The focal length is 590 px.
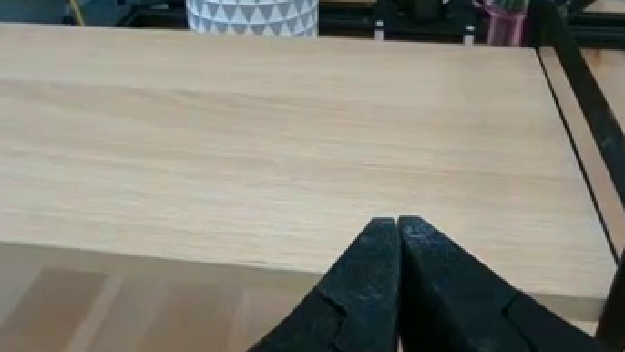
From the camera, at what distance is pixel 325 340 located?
64 mm

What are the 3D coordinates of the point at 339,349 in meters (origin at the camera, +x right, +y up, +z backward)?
(0.003, -0.018, -0.062)

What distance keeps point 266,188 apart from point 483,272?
0.17 m

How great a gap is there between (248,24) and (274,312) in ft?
0.92

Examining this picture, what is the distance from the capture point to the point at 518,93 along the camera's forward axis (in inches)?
11.93

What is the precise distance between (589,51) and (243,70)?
1.753 ft

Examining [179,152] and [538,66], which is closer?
[179,152]

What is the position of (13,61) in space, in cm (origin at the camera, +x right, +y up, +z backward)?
(-17.4, 6.7, -34.2)

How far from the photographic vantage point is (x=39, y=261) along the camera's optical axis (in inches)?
8.74

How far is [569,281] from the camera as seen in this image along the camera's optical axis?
0.649 ft

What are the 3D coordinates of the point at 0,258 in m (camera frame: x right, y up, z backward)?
(-0.117, -0.030, -0.224)

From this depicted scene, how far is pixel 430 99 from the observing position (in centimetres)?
30.1

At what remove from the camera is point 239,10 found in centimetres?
53.5

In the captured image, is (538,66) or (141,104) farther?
(538,66)

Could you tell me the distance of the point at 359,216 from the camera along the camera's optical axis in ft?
0.75

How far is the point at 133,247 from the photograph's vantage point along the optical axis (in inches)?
8.53

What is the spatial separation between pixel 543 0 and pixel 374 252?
28.6 centimetres

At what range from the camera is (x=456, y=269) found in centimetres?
8.3

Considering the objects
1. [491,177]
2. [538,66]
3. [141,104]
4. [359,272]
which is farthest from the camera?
[538,66]

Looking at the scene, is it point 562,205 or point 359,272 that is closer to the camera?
point 359,272

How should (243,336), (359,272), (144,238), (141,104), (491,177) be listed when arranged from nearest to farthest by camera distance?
(359,272), (144,238), (491,177), (141,104), (243,336)

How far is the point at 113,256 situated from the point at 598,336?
17.0cm
